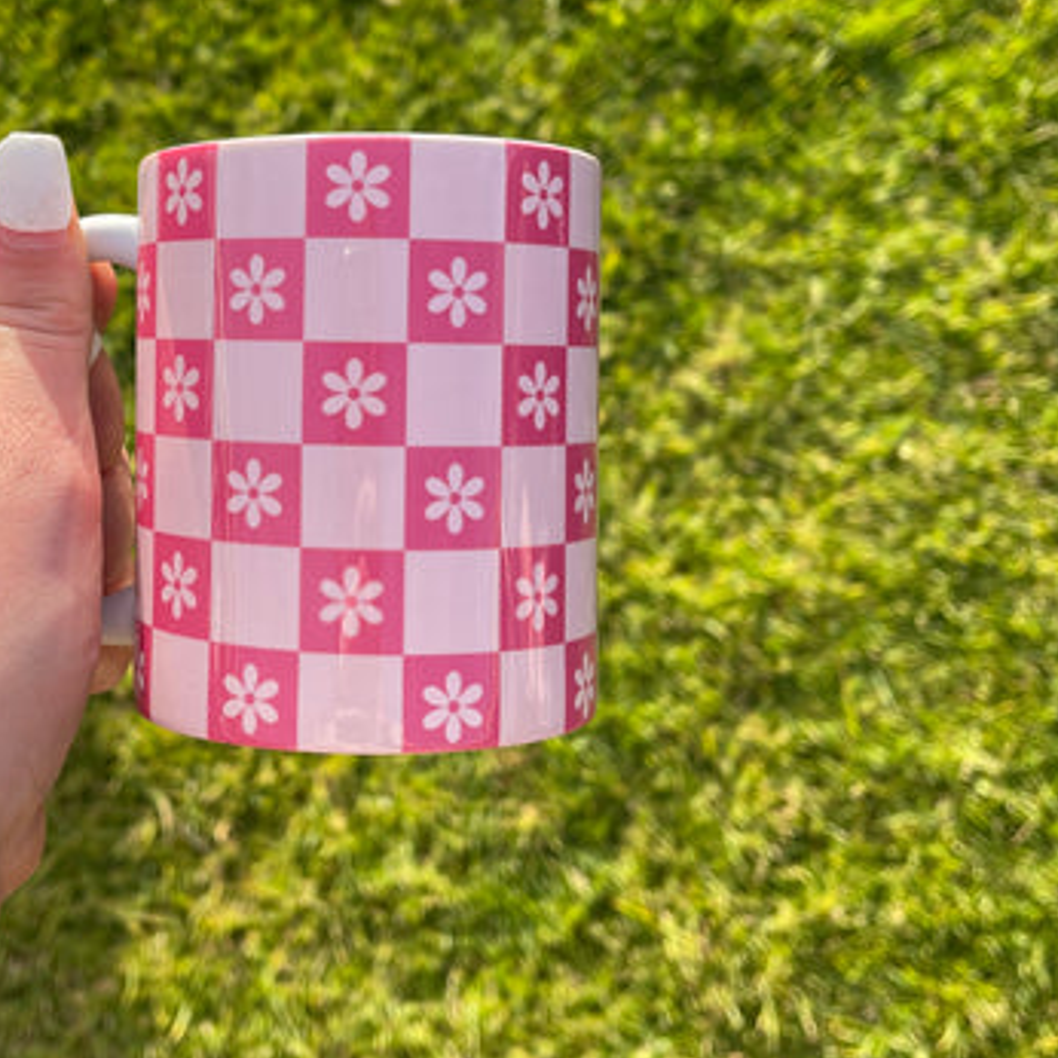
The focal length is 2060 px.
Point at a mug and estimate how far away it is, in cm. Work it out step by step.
Pixel: (365, 441)
Endpoints: (359, 136), (371, 747)
Size in pixels = sqrt((371 - 359)**2 + (747 - 136)**2) = 611 px
Real size ~ 8.8 cm
Distance from the camera = focal length * real size / size in pixels = 2060 * 8.8 / 611 = 29.7 cm
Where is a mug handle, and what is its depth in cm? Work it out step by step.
Pixel: (123, 255)
Endpoints: (111, 215), (120, 646)
Size in pixels = sqrt((120 - 111)**2 + (646 - 215)**2) = 431 px
Real size ~ 7.1 cm
Distance from the camera = focal length * real size / size in pixels = 2060 * 7.1 / 431 = 33.9 cm
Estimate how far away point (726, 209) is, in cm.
50.7
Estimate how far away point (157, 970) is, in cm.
47.2
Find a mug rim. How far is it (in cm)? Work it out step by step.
Pixel: (368, 133)
Endpoints: (148, 151), (594, 157)
Size in pixels = sqrt((594 - 148)**2 + (157 - 151)**2) = 446 px
Real size ~ 8.2 cm
Distance from the camera = focal length * real size / size in pixels = 2060 * 8.2 / 446 = 37.9 cm
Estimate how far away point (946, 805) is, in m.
0.476
